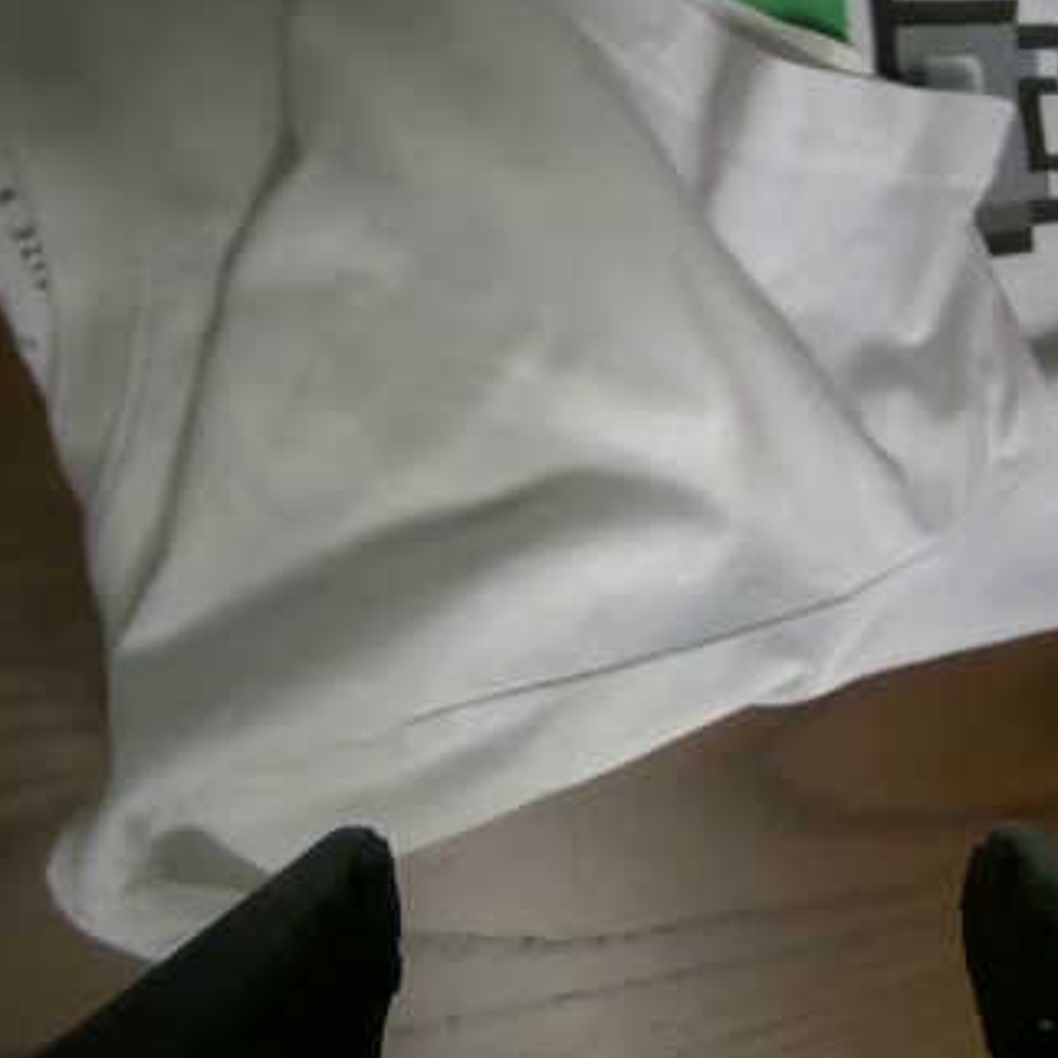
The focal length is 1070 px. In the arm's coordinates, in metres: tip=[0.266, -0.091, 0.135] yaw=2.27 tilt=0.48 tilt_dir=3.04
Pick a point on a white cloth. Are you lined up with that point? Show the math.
White cloth: at (579, 448)
Spot straight below the gripper: (445, 583)
Offset right in the image ≈ 0.030 m
Offset up in the image ≈ 0.027 m
Image right, in the arm's axes = (cos(yaw), sin(yaw)) = (cos(2.27), sin(2.27)) = (-0.644, 0.765)
Image up, in the arm's axes = (-sin(yaw), cos(yaw)) = (-0.765, -0.644)
Move = offset right × image right + offset up × image up = 0.030 × (-0.644, 0.765) + 0.027 × (-0.765, -0.644) = (-0.040, 0.006) m
Goal = tip + move = (0.266, -0.091) + (-0.040, 0.006) = (0.226, -0.085) m
Distance to move = √((-0.040)² + 0.006²) = 0.040 m
Lined up (within 0.02 m)? 0.040 ≥ 0.02, so no
